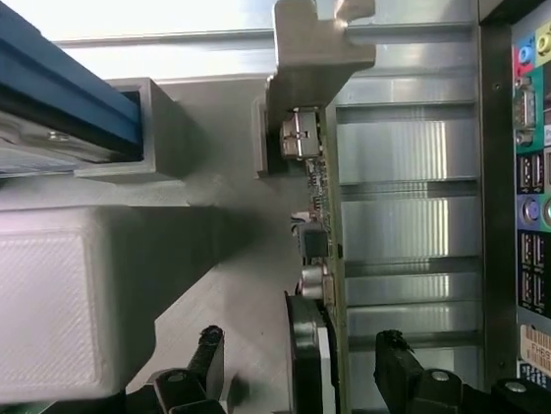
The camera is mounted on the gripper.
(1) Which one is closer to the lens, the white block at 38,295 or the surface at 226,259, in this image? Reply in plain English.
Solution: Between the white block at 38,295 and the surface at 226,259, the one more in the foreground is the white block at 38,295.
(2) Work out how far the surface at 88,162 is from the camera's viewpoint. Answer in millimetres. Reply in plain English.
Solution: The camera sees the surface at 88,162 at a depth of 152 mm.
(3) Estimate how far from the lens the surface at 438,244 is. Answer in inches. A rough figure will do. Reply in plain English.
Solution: Relative to the camera, the surface at 438,244 sits at a depth of 8 in.
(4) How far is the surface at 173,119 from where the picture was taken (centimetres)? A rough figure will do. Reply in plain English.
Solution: The surface at 173,119 sits 18 cm from the camera.
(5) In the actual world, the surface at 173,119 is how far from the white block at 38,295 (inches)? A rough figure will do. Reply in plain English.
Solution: The white block at 38,295 lies at a distance from the surface at 173,119 of about 5 in.
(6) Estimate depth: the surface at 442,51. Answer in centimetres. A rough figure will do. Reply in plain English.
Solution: The surface at 442,51 has a depth from the camera of 20 cm.
